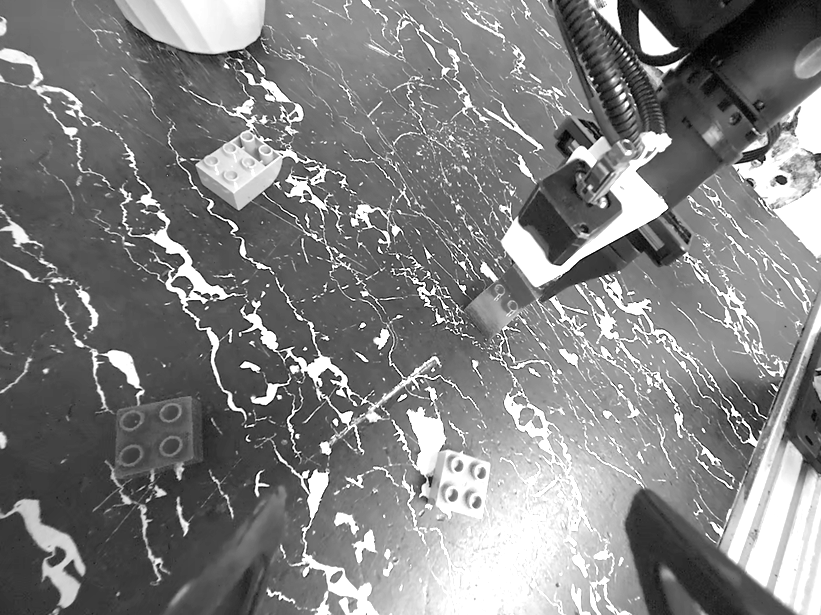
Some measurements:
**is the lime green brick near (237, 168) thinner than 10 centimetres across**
Yes.

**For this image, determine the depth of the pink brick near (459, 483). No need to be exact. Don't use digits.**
Twenty-two centimetres.

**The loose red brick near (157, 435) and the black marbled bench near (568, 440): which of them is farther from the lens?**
The black marbled bench.

